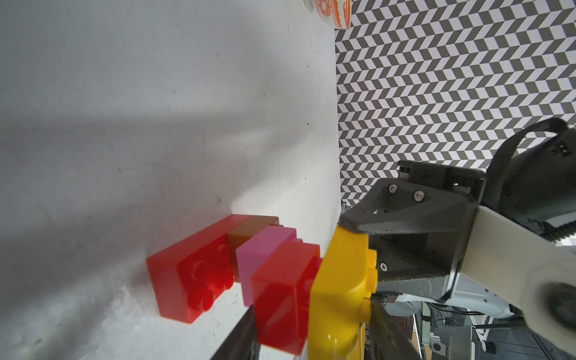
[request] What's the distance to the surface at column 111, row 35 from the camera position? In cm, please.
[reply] Roughly 7.8 centimeters
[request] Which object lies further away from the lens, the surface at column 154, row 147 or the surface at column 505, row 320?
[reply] The surface at column 505, row 320
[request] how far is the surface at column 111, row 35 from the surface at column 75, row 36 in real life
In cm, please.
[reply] Roughly 1.2 centimeters
